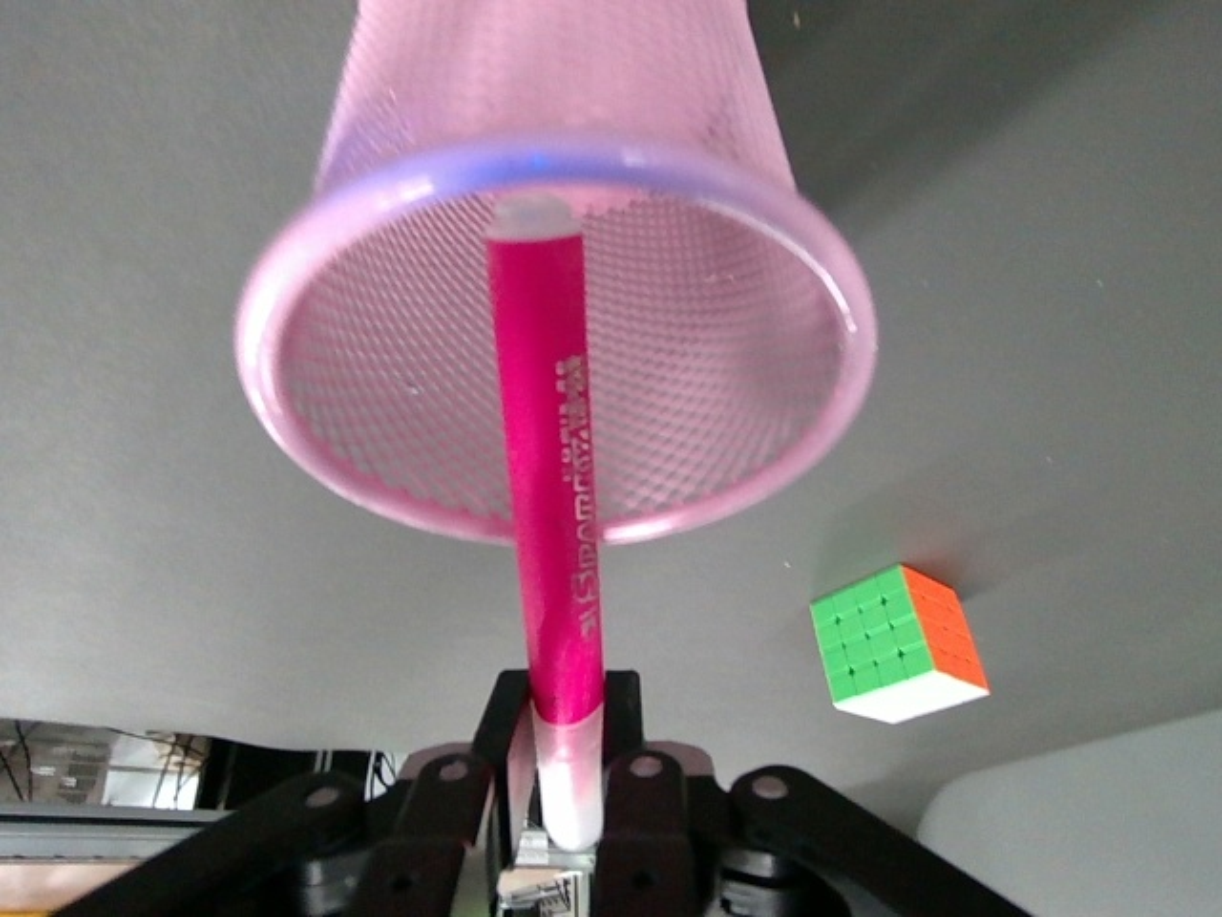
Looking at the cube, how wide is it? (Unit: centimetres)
8.0 cm
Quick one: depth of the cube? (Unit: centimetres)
37.2 cm
